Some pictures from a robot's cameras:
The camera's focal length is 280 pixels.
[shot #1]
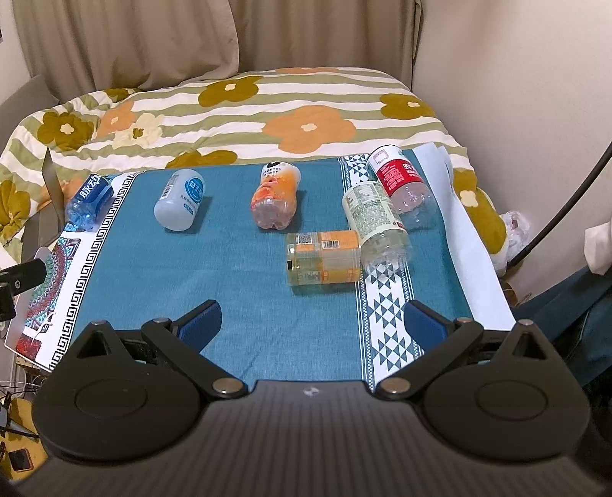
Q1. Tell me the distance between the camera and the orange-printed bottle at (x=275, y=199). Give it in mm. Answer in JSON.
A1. {"value_mm": 338}

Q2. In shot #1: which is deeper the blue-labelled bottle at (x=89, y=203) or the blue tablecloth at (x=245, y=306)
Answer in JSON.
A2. {"value": "blue-labelled bottle"}

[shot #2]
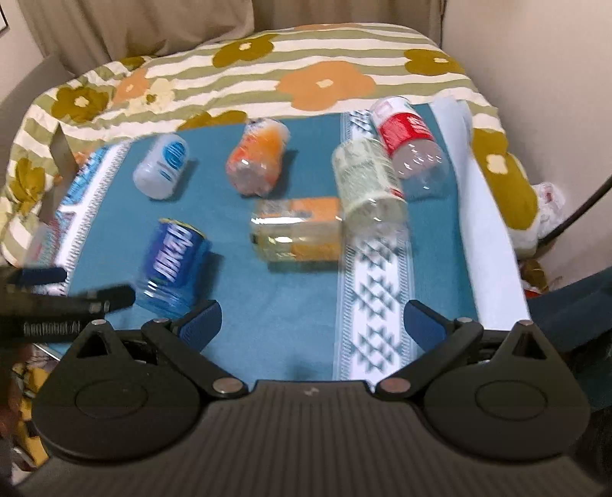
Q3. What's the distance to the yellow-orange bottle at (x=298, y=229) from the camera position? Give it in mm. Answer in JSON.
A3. {"value_mm": 237}

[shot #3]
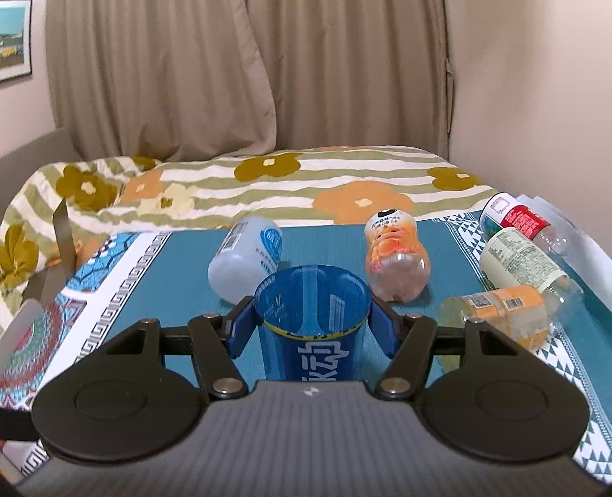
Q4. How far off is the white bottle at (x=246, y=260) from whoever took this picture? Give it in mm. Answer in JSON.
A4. {"value_mm": 231}

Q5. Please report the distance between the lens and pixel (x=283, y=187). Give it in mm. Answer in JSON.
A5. {"value_mm": 907}

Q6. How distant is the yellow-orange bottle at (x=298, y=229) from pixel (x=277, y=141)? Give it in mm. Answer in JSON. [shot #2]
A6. {"value_mm": 131}

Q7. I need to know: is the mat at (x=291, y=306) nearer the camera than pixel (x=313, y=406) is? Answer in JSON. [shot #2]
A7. {"value": false}

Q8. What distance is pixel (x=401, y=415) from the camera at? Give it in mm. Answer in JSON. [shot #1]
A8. {"value_mm": 46}

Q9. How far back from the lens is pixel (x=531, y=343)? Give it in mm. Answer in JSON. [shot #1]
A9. {"value_mm": 66}

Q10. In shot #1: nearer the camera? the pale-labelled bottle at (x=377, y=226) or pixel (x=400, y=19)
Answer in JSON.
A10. {"value": "pale-labelled bottle at (x=377, y=226)"}

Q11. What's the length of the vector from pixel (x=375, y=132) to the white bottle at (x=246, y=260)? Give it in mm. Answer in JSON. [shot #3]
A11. {"value_mm": 1303}

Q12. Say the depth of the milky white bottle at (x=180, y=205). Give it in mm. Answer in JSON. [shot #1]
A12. {"value_mm": 344}

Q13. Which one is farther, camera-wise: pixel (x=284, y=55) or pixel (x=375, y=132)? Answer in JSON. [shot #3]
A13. {"value": "pixel (x=375, y=132)"}

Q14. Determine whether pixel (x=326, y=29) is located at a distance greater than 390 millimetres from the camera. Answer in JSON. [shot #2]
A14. {"value": true}

